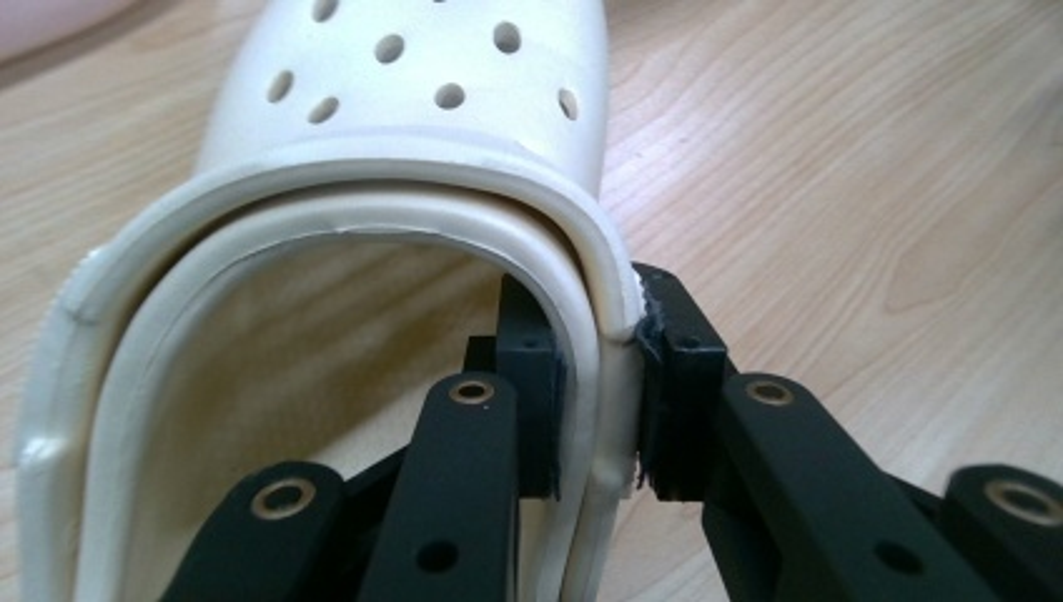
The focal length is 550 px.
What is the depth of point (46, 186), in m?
0.16
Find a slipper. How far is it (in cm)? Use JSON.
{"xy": [259, 324], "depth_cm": 15.7}
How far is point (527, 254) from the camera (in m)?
0.08
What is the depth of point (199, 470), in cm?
13.5
